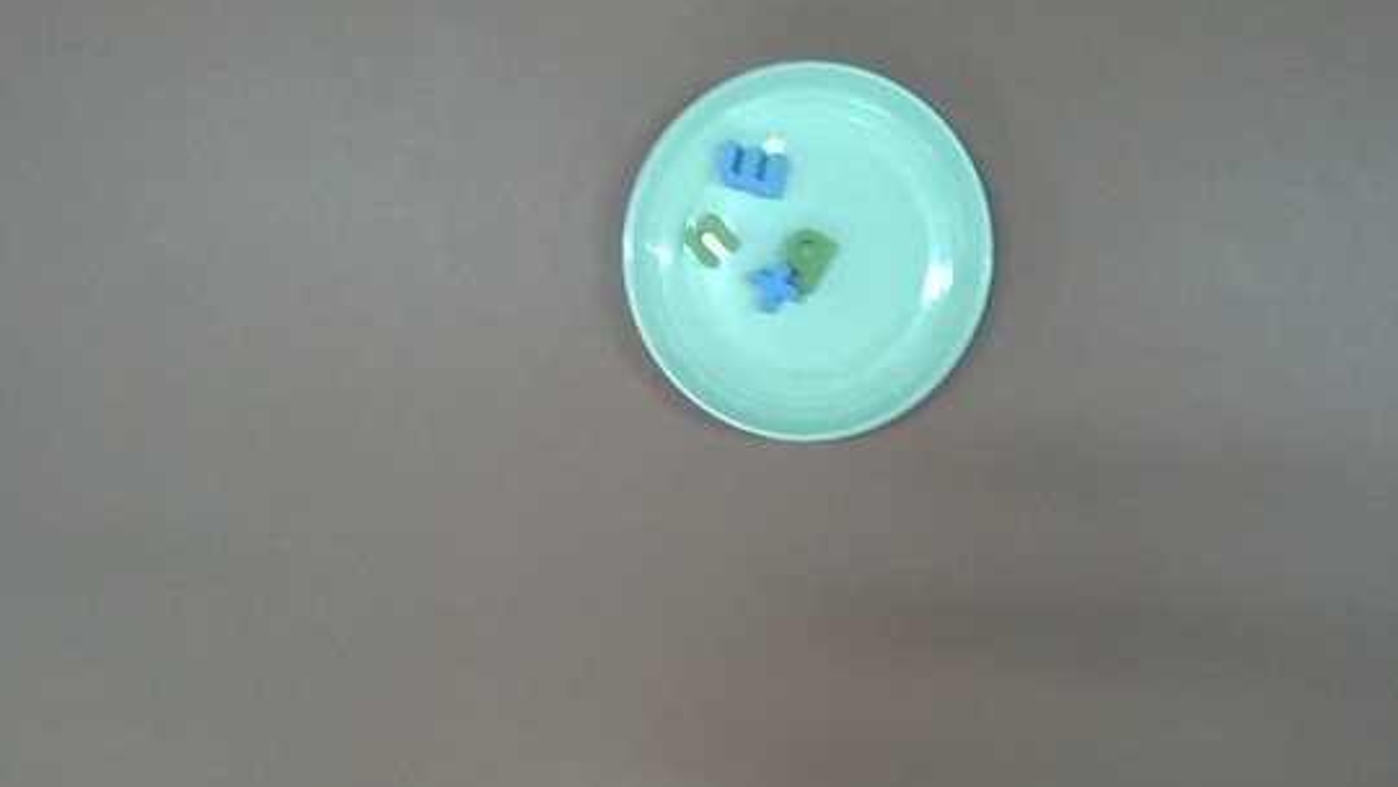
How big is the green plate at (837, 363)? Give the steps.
Physical span ≈ 19.9 cm
Edges: (676, 383), (939, 120)
Span in pixels = √((939 − 676)² + (383 − 120)²) = 372 px
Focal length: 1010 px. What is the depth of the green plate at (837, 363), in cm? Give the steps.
Distance from the camera = focal length × physical span ÷ span in pixels = 1010 × 19.9 ÷ 372 = 54.0 cm
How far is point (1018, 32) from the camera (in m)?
0.543
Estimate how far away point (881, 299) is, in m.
0.572
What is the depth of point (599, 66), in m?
0.554
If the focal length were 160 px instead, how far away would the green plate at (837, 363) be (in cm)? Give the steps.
Distance from the camera = focal length × physical span ÷ span in pixels = 160 × 19.9 ÷ 372 = 8.6 cm
